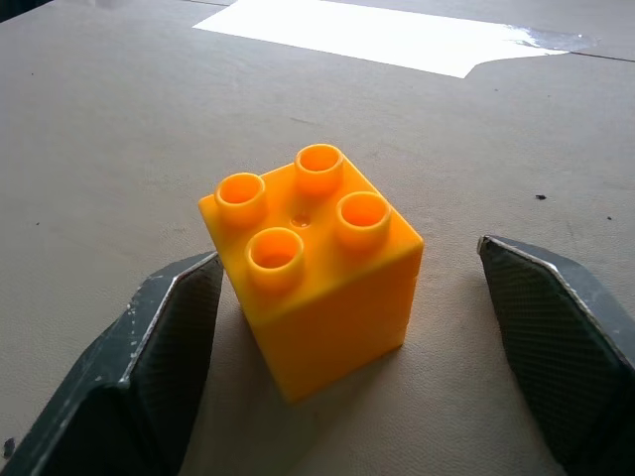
distance camera to the yellow cube at 313,273 = 7.0cm
object width the yellow cube at 313,273 = 3.4cm
the yellow cube at 313,273 long side = 4.9cm
